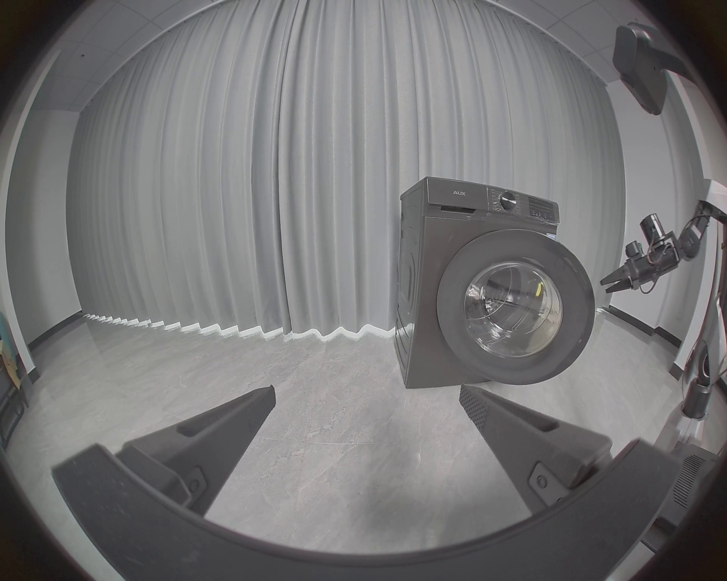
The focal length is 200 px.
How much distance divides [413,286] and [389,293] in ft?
1.531

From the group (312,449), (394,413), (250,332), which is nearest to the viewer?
(312,449)

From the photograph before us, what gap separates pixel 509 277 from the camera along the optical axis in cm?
64.3

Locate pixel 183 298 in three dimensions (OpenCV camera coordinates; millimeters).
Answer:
(-1323, 64, 1147)

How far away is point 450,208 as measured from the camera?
55.7cm

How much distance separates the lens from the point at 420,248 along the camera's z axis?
61.1 centimetres

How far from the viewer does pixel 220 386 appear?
769 millimetres

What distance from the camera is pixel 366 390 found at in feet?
2.702

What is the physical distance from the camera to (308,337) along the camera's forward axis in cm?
124.3

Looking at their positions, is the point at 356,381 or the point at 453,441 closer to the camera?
the point at 453,441

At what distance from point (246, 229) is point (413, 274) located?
3.181 ft

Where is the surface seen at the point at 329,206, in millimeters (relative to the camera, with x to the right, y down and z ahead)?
(-185, -464, 1041)

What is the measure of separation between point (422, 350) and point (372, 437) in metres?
0.373

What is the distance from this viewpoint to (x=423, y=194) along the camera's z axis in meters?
0.552

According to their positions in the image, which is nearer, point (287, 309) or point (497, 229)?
point (497, 229)

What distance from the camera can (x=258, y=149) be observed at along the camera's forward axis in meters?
0.870

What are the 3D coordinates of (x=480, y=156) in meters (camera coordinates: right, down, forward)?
(0.704, -0.797, 0.921)

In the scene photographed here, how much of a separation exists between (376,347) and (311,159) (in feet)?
3.656

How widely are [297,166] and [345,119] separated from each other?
373mm

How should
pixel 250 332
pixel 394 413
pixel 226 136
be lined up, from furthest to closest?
pixel 250 332 → pixel 226 136 → pixel 394 413

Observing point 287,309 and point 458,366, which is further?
point 287,309

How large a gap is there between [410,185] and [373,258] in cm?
46.2

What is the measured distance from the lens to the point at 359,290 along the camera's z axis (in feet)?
3.940
